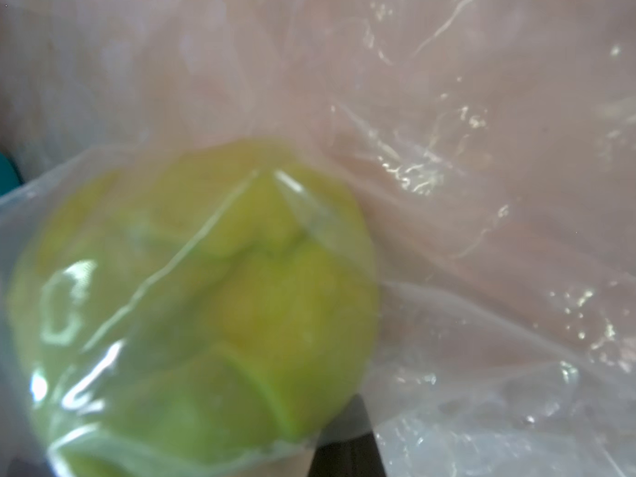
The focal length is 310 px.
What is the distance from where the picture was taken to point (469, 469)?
0.326ft

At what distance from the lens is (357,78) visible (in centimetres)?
8.4

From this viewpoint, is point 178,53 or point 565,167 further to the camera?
point 178,53

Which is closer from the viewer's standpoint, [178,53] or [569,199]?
[569,199]

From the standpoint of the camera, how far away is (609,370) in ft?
0.230

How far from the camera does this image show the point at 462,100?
0.072 m

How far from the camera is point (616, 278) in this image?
0.211ft

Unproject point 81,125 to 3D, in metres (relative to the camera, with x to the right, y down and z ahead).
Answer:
(-0.119, -0.054, 0.168)

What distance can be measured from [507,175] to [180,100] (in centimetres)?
11.5

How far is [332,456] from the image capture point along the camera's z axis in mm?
70

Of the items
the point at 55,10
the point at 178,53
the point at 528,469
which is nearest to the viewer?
the point at 528,469

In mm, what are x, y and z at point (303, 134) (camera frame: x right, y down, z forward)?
(-4, -30, 97)

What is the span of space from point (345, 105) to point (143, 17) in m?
0.092

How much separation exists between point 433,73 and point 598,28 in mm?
32

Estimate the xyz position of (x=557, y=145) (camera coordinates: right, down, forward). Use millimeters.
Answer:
(53, -19, 64)

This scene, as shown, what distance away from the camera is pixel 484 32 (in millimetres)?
66

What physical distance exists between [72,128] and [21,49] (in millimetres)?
51

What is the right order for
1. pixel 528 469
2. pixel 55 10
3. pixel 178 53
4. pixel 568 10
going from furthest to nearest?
pixel 55 10 > pixel 178 53 > pixel 528 469 > pixel 568 10

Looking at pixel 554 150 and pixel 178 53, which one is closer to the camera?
pixel 554 150

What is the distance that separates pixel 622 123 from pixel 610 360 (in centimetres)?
5.2

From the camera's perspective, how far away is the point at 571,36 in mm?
58

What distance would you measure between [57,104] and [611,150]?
0.772 ft

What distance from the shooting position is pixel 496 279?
0.258 ft
